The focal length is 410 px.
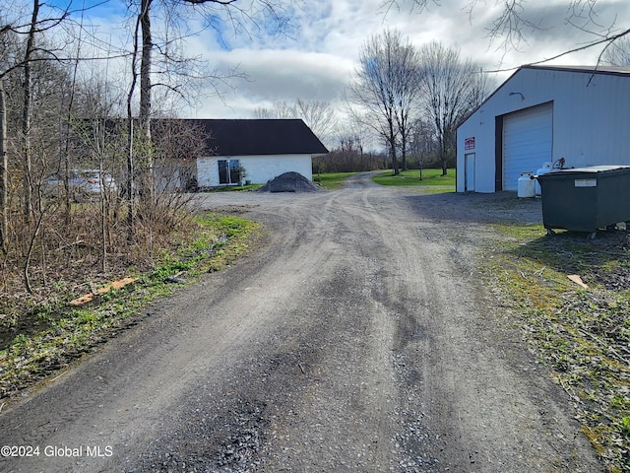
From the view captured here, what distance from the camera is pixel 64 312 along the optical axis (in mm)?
5098

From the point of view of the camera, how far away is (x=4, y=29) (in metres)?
5.77

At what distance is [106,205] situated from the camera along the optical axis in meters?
7.34

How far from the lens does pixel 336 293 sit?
211 inches

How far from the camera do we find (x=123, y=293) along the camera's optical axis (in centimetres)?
580

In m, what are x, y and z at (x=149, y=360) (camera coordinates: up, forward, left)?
(-1.11, 3.65, 1.49)

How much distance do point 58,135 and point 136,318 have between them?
421cm

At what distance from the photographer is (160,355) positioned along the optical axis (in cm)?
374

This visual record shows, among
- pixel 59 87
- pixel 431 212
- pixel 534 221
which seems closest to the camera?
pixel 59 87

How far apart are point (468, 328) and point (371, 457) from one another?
2212mm

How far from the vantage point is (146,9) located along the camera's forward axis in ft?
30.7

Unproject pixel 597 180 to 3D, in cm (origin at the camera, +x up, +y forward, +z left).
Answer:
(104, 761, -526)

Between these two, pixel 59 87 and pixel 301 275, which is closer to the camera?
pixel 301 275

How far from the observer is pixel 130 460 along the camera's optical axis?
93.0 inches

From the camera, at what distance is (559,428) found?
2.61 meters

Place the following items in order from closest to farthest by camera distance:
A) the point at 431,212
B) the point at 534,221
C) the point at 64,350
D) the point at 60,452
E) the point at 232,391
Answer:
the point at 60,452
the point at 232,391
the point at 64,350
the point at 534,221
the point at 431,212

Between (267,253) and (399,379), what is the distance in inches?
194

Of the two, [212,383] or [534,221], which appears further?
[534,221]

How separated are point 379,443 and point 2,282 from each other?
5794 millimetres

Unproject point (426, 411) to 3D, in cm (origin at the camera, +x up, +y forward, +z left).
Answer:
(-120, 280, -77)

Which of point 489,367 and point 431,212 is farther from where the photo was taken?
point 431,212

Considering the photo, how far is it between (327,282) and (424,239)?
140 inches

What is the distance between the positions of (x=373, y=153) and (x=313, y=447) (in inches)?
2436
